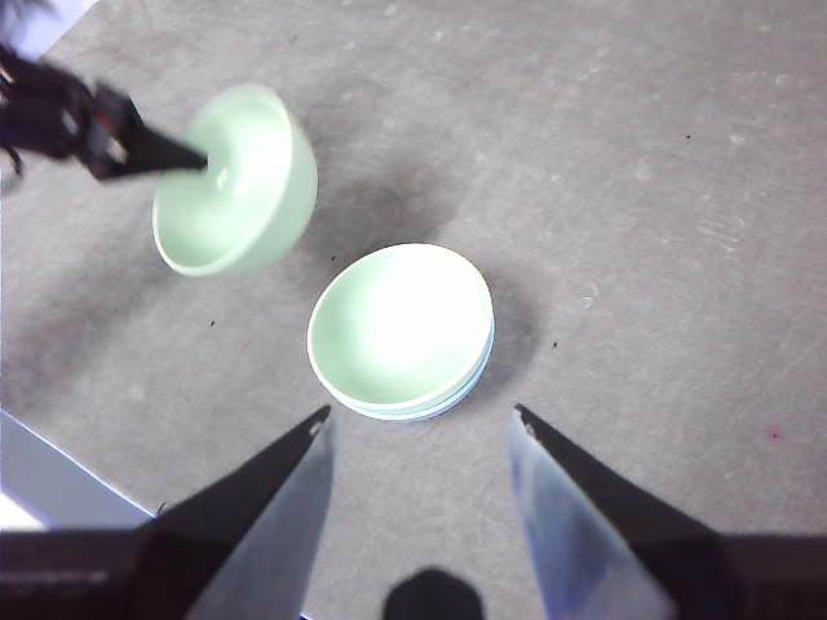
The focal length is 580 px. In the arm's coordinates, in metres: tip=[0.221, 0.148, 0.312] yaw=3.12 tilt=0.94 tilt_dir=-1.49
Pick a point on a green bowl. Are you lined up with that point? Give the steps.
Green bowl: at (403, 322)
Going straight down, the gripper lands at: (481, 587)
Gap right in the picture ≈ -0.053 m
Gap up in the picture ≈ 0.193 m
Picture right, in the arm's axes = (cos(yaw), sin(yaw)) = (cos(3.12), sin(3.12)) = (-1.000, 0.022)
Picture up, in the arm's axes = (-sin(yaw), cos(yaw)) = (-0.022, -1.000)
Move = gap right × picture right + gap up × picture up = -0.053 × (-1.000, 0.022) + 0.193 × (-0.022, -1.000) = (0.049, -0.194) m
Target = tip + move = (0.221, 0.148) + (0.049, -0.194) = (0.270, -0.046) m
Length of the move = √(0.049² + (-0.194)²) = 0.200 m
Lined up (within 0.02 m)? 0.200 ≥ 0.02, so no
